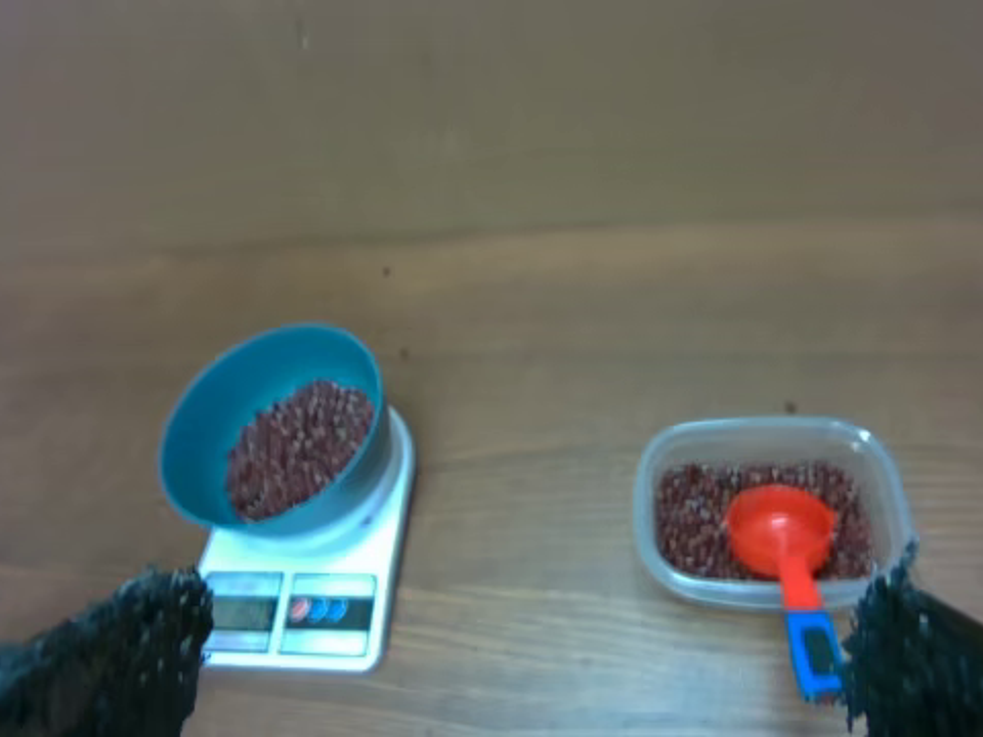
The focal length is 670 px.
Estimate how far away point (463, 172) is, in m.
0.65
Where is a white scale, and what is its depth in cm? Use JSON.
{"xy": [304, 590], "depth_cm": 47.9}
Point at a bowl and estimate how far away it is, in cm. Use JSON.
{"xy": [300, 355], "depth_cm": 53.8}
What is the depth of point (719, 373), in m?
0.55
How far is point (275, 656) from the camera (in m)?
0.46
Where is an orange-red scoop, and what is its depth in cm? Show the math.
Pixel: (777, 518)
Opposite edges: (729, 539), (826, 553)
Apparent size = √((826 - 729)² + (553 - 539)²) = 98 px
Actual size ≈ 5.6 cm
Distance from the camera = focal length · actual size / apparent size = 670 · 5.6 / 98 = 38.3 cm
